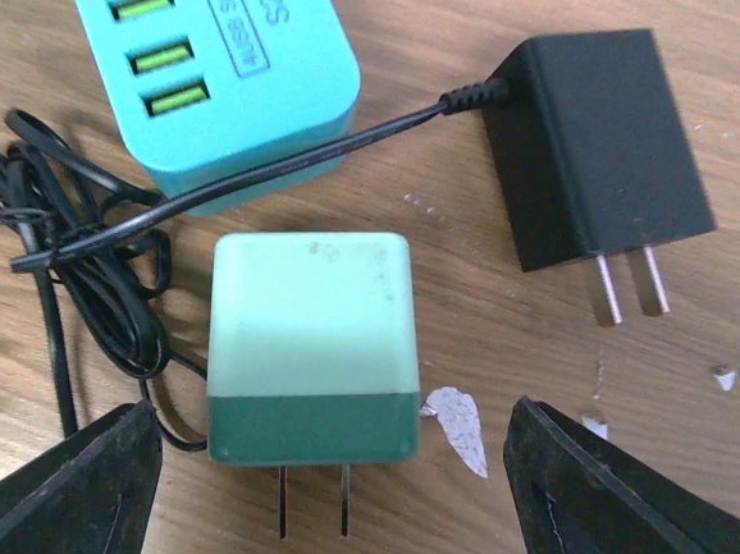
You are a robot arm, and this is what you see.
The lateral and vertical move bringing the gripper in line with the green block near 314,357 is 0.4 centimetres left and 1.4 centimetres up.
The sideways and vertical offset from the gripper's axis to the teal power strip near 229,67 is 2.1 centimetres left and 6.3 centimetres up.
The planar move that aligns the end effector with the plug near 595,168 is 5.4 centimetres right and 4.3 centimetres up.
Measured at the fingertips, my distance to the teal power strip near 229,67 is 7.4 centimetres.
